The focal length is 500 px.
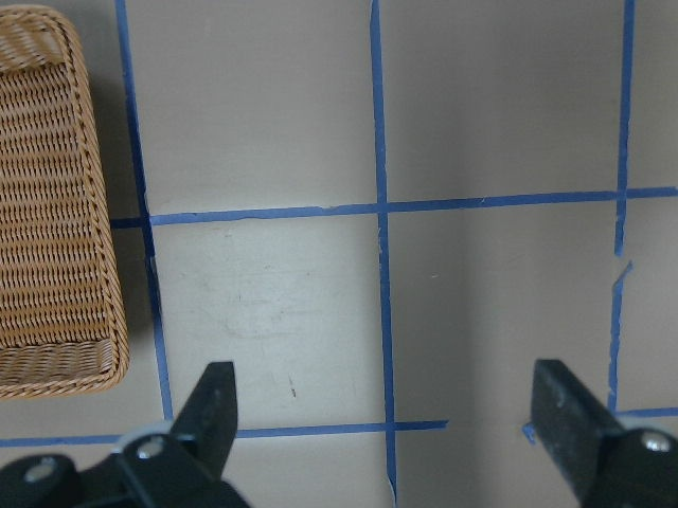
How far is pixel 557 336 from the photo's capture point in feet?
1.68

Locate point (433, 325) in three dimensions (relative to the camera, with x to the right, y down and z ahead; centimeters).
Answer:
(8.8, 7.5, 50.9)

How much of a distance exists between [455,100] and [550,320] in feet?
0.79

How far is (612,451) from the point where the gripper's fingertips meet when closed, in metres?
0.07

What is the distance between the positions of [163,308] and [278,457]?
0.20 m

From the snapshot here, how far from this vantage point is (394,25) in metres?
0.46

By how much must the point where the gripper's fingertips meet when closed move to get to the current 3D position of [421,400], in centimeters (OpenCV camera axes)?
(6.6, 11.8, 36.4)

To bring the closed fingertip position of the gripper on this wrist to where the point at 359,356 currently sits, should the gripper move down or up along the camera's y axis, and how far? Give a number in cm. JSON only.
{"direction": "down", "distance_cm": 6.9}

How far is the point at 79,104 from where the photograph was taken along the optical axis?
1.355ft

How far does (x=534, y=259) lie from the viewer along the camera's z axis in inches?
19.59

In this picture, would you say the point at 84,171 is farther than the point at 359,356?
No

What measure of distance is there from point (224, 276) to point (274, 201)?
0.09 meters

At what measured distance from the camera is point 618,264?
0.50 metres

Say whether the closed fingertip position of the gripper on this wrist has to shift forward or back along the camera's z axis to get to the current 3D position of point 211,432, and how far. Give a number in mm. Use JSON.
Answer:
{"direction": "back", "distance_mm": 39}

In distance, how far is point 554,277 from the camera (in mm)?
501

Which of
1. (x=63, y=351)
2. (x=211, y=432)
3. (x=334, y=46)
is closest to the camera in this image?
(x=211, y=432)

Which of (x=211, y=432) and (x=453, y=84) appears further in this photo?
(x=453, y=84)

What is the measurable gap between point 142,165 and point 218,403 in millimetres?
414

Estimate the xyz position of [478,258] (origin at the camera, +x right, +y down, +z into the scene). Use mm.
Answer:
(131, 6, 498)

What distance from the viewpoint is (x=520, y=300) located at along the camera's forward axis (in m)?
0.51

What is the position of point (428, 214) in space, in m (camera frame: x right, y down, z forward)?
(0.080, -0.038, 0.490)

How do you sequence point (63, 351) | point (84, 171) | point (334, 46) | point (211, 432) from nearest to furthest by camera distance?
point (211, 432)
point (84, 171)
point (334, 46)
point (63, 351)

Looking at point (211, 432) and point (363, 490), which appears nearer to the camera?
point (211, 432)

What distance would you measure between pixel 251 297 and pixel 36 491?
1.381ft

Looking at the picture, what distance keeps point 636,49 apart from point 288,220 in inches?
14.48

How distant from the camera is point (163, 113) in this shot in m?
0.47

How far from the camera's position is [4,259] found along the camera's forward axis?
0.49 m
